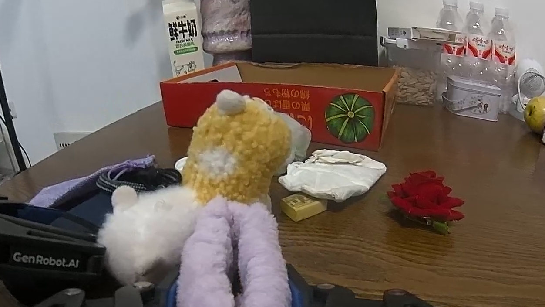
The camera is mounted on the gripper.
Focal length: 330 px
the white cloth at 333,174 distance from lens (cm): 26.4
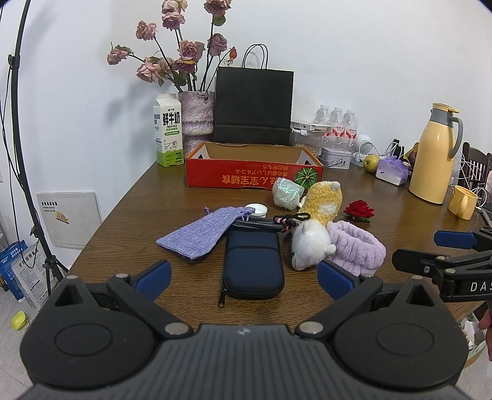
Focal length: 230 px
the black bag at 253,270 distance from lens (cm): 25.8
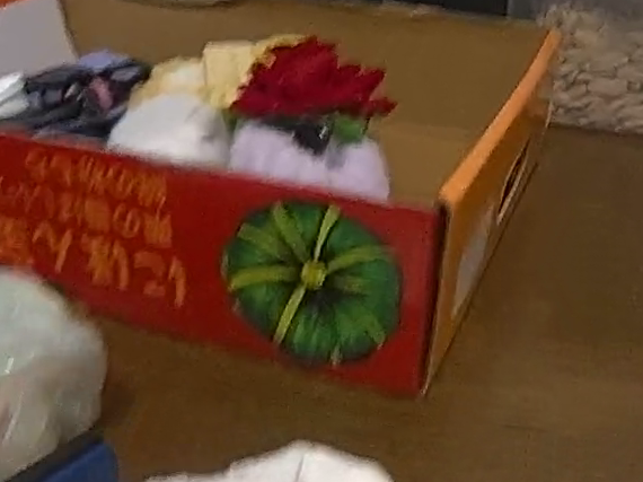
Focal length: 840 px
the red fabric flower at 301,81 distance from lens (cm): 30.0
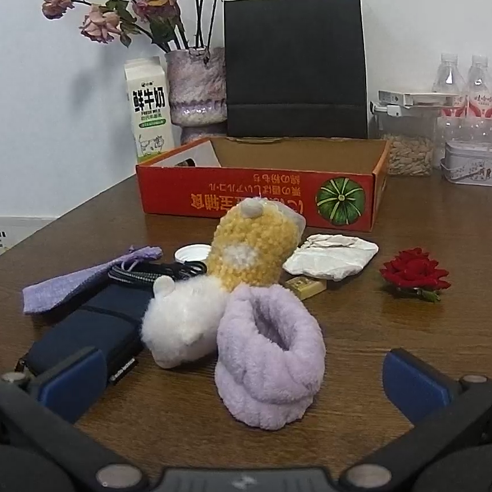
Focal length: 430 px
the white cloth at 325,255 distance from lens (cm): 39.5
